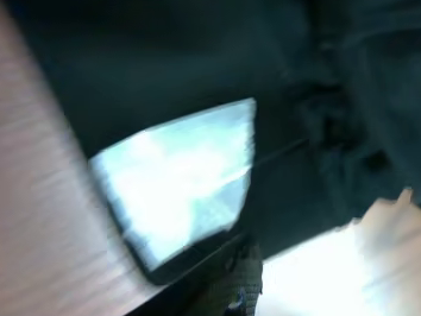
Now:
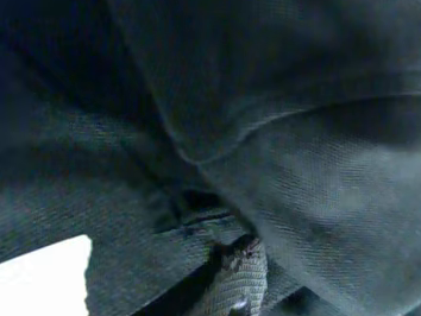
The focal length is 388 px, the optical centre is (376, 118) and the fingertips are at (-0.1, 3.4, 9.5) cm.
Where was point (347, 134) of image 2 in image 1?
[413, 48]
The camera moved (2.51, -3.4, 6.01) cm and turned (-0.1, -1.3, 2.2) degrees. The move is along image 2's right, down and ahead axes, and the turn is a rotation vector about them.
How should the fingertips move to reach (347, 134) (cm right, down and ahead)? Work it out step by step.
Same point in image 1: (413, 48)
Lens distortion: small
Corrected for the turn = (413, 48) rotated by (0.1, 1.3, -2.2) degrees = (419, 46)
Shift in y = 46 - 134 = -88 px
Pixels from centre = 46 - 118 = -72 px
Depth = (focal length * move down - pixels from centre * move ahead) / shift = (388 * (-3.4) - (-72) * 6.01) / (-88) = (-1319.2 - (-432.72)) / (-88) = -886.48 / (-88) = 10.1 cm
Right of the camera = (x - centre x) * depth / focal length = (347 - 376) * 10.1 / 388 = -0.8 cm
Down from the camera = (y - centre y) * depth / focal length = (134 - 118) * 10.1 / 388 = 0.4 cm
Offset = (right, down, depth) - fingertips = (-0.8, 0.4, 10.1) - (-0.1, 3.4, 9.5) = (-0.7, -3.0, 0.6) cm
Is that point where the fingertips would close? no
